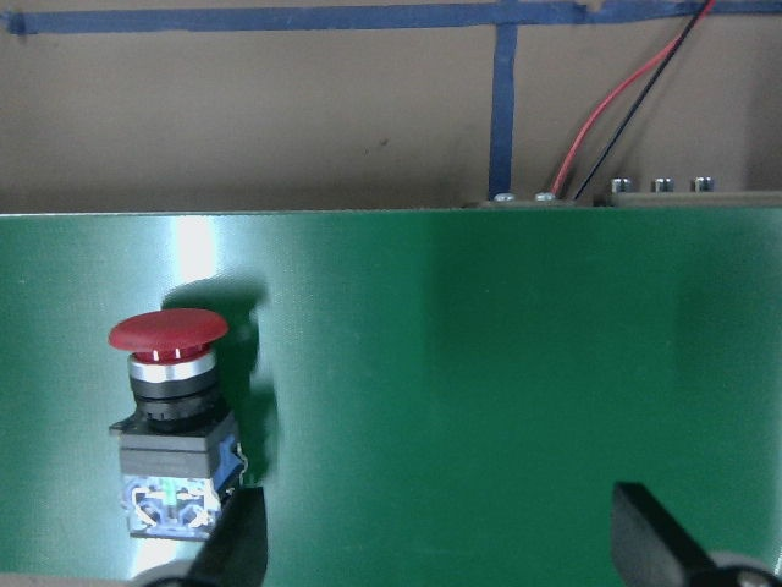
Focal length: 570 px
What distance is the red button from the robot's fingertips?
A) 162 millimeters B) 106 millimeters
B)
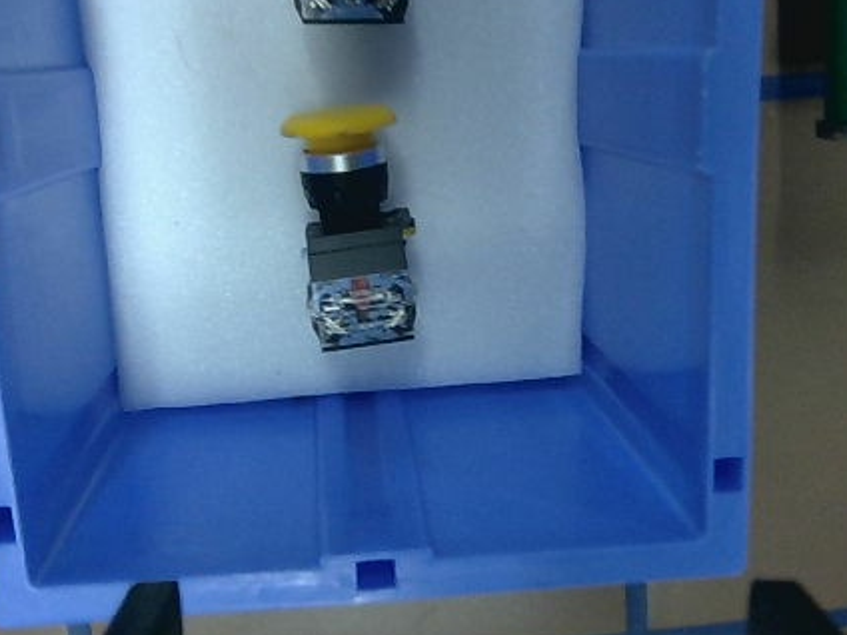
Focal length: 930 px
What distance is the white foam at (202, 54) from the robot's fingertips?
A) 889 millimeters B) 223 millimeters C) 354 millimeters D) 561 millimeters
B)
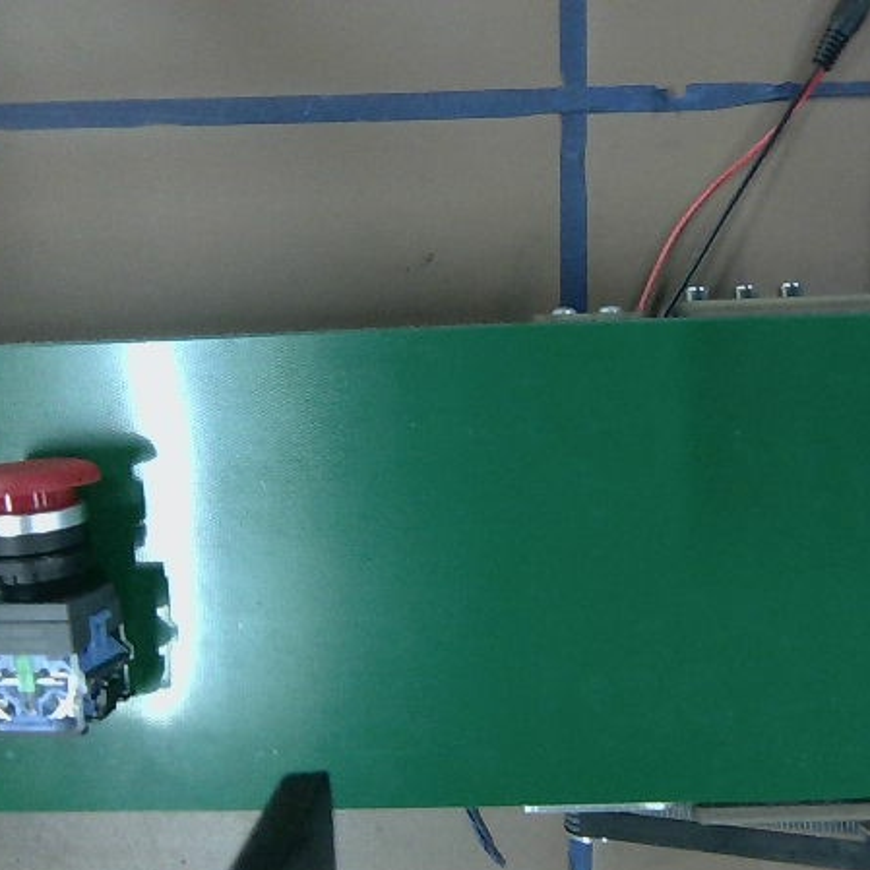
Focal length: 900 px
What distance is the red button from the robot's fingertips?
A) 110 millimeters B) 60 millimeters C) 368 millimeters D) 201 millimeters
D)
